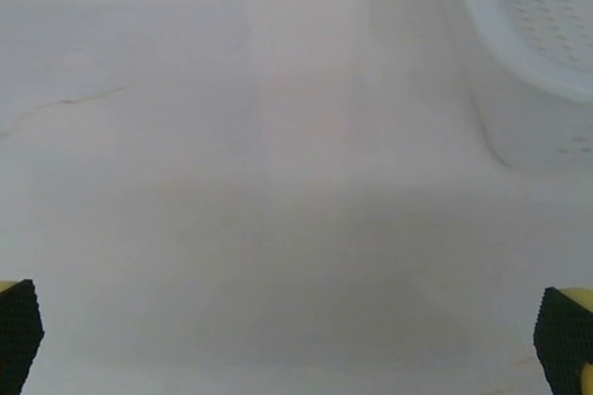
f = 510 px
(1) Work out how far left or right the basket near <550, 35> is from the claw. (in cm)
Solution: 16.9 cm to the right.
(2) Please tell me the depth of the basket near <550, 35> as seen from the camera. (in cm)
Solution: 32.5 cm.
